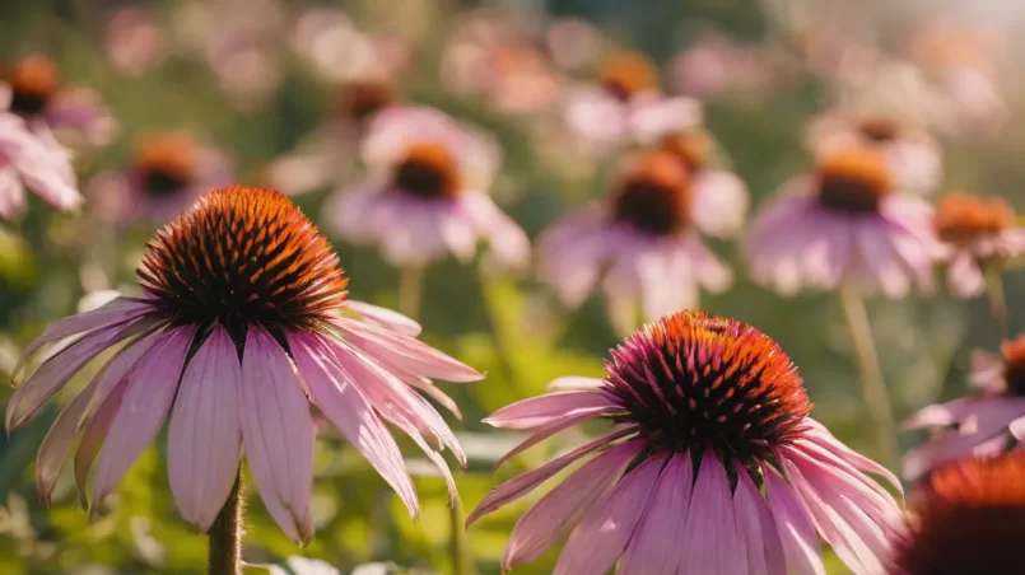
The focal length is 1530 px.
To grasp the spiny disc floret seen at <245, 265>, what opening width is needed?
(A) 15 cm (B) 8 cm (C) 31 cm (D) 4 cm
Answer: (D)
How long is the pink petal seen at <278, 433>, as best you can tell? Roughly is fine.
Answer: 4 cm
Could a parallel gripper set to 2.9 cm close around the pink petal seen at <278, 433>?
(A) No (B) Yes
Answer: (B)
